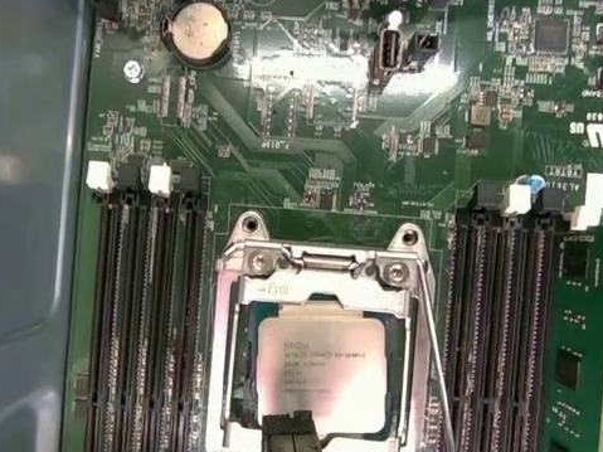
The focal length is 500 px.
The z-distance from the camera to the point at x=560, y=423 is 0.163m.
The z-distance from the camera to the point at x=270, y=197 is 0.177m.
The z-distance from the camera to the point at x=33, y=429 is 0.162m.
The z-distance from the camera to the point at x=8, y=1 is 0.129m.
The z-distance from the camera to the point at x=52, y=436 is 0.170m.
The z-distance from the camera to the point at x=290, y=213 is 0.177m.
